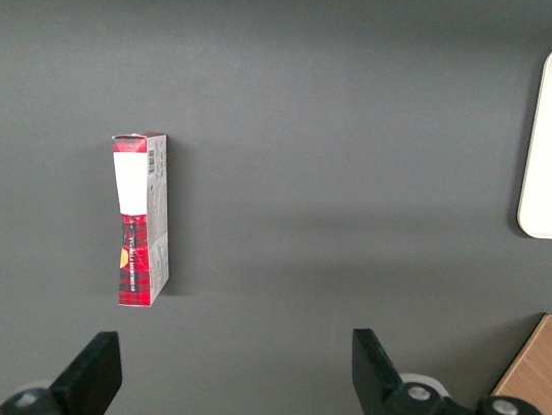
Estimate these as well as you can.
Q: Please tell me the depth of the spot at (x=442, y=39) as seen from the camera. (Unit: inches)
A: Maybe 20.2 in.
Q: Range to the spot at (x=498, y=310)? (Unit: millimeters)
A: The spot at (x=498, y=310) sits about 594 mm away.
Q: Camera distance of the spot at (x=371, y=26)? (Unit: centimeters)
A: About 50.7 cm from the camera.
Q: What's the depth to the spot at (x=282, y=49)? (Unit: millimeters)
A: Somewhere near 509 mm.
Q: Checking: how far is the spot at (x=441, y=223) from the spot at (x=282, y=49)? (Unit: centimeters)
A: roughly 32.2 cm
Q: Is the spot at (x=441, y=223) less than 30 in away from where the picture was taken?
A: Yes
